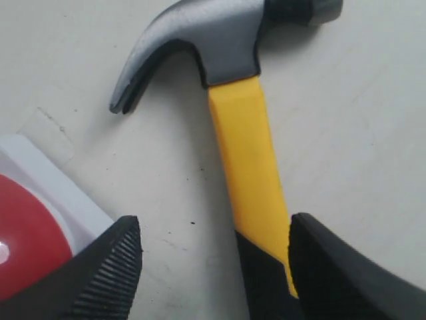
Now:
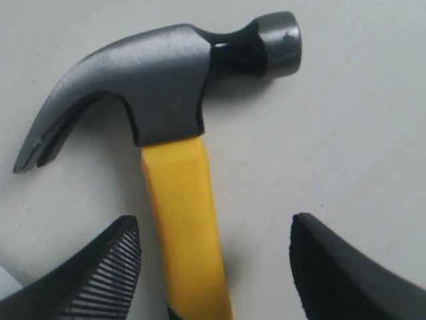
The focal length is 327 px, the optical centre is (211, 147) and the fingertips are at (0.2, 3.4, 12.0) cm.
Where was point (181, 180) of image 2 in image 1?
[243, 115]
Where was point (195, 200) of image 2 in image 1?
[256, 132]
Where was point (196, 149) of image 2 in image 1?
[254, 87]
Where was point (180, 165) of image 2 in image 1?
[241, 101]
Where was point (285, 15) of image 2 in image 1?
out of view
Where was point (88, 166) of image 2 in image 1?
[163, 115]
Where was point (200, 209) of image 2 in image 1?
[261, 140]
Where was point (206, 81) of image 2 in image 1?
[261, 25]
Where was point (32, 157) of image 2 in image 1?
[123, 96]
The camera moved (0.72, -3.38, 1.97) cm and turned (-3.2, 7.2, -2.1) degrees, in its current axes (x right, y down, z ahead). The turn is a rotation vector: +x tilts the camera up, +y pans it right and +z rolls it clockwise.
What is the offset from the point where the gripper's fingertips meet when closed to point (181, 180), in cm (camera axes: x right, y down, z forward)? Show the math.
Match in image 1: (243, 115)
Lens distortion: small
Corrected for the turn = (243, 115) rotated by (3.2, -7.2, 2.1) degrees = (203, 97)
Disparity in y = 97 - 180 = -83 px
Pixels from centre = 97 - 147 = -50 px
Depth = (focal length * move down - pixels from centre * move ahead) / disparity = (327 * (-3.38) - (-50) * 1.97) / (-83) = (-1105.26 - (-98.5)) / (-83) = -1006.76 / (-83) = 12.1 cm
Right of the camera = (x - centre x) * depth / focal length = (181 - 211) * 12.1 / 327 = -1.1 cm
Down from the camera = (y - centre y) * depth / focal length = (180 - 147) * 12.1 / 327 = 1.2 cm
Offset = (right, down, depth) - fingertips = (-1.1, 1.2, 12.1) - (0.2, 3.4, 12.0) = (-1.3, -2.2, 0.1) cm
Would the fingertips close on that exact spot? no
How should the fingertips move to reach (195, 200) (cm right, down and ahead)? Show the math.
Match in image 1: (256, 132)
Lens distortion: small
Corrected for the turn = (256, 132) rotated by (3.2, -7.2, 2.1) degrees = (216, 115)
Disparity in y = 115 - 200 = -85 px
Pixels from centre = 115 - 147 = -32 px
Depth = (focal length * move down - pixels from centre * move ahead) / disparity = (327 * (-3.38) - (-32) * 1.97) / (-85) = (-1105.26 - (-63.04)) / (-85) = -1042.22 / (-85) = 12.3 cm
Right of the camera = (x - centre x) * depth / focal length = (195 - 211) * 12.3 / 327 = -0.6 cm
Down from the camera = (y - centre y) * depth / focal length = (200 - 147) * 12.3 / 327 = 2.0 cm
Offset = (right, down, depth) - fingertips = (-0.6, 2.0, 12.3) - (0.2, 3.4, 12.0) = (-0.8, -1.4, 0.3) cm
Would the fingertips close on that exact spot? maybe
